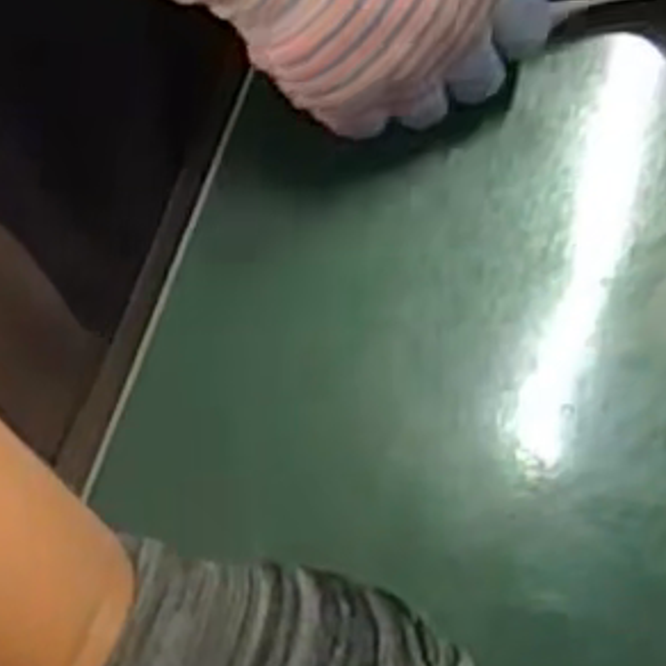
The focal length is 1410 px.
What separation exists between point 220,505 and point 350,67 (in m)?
0.164

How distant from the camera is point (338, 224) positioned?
21.49 inches

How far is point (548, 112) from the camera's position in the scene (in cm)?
54.5

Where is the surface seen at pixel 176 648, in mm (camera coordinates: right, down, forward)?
(-41, 83, 380)

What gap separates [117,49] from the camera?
61.8 cm

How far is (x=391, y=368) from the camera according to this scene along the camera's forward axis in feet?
1.714

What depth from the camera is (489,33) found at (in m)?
0.492

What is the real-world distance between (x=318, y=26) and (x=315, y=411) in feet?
0.457

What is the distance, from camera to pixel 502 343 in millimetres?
519

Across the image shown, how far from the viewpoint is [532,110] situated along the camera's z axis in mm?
546

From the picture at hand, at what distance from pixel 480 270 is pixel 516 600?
120mm

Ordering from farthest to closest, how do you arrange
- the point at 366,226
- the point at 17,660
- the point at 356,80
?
the point at 366,226
the point at 356,80
the point at 17,660

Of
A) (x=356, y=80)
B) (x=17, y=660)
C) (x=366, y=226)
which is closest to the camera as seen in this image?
(x=17, y=660)

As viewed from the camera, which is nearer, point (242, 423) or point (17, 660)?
point (17, 660)

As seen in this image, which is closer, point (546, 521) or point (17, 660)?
point (17, 660)

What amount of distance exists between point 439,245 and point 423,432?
0.072 metres

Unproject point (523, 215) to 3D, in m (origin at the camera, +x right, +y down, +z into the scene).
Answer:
(0.072, -0.044, 0.531)

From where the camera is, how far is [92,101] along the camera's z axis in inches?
25.81

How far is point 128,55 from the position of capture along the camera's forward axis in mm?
623

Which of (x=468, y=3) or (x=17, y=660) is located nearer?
(x=17, y=660)

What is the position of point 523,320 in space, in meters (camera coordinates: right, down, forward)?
(0.070, -0.005, 0.521)

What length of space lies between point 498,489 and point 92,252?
1.401 feet

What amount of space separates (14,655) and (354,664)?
9.0 cm
